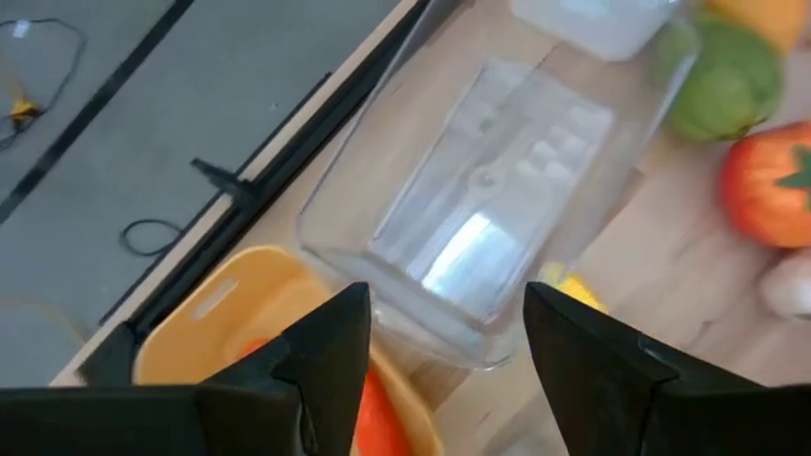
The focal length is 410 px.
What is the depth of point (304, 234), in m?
0.37
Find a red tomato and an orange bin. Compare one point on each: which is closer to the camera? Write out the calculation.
Red tomato: at (767, 165), depth ≈ 25.9 cm
Orange bin: at (262, 290), depth ≈ 34.0 cm
Comparison: 25.9 < 34.0
Answer: red tomato
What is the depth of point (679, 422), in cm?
5.3
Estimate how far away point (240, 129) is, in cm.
140.3
